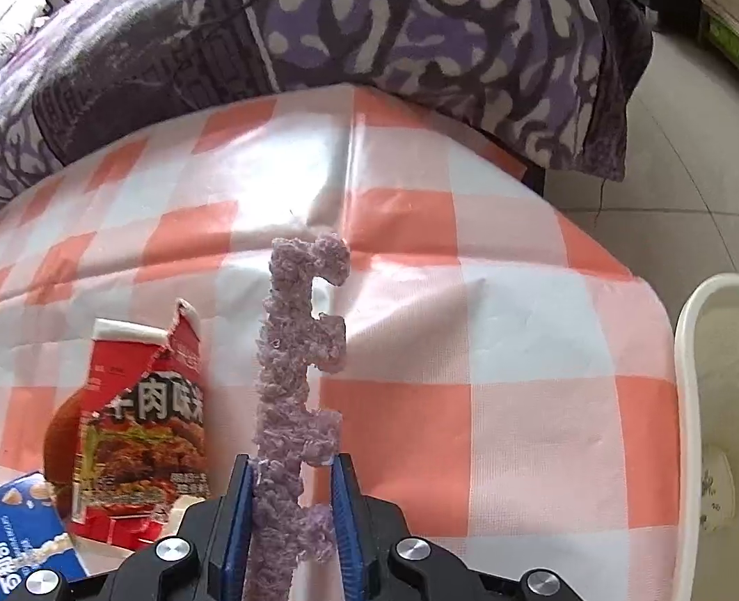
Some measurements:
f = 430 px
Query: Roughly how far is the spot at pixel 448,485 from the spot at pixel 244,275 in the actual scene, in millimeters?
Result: 127 mm.
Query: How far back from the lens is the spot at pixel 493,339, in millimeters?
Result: 162 mm.
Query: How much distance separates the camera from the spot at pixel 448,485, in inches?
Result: 5.3 in.
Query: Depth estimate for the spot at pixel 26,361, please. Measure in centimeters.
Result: 21.3 cm.
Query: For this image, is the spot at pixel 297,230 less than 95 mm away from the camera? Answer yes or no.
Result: No.
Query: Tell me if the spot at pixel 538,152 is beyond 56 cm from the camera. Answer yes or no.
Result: No.
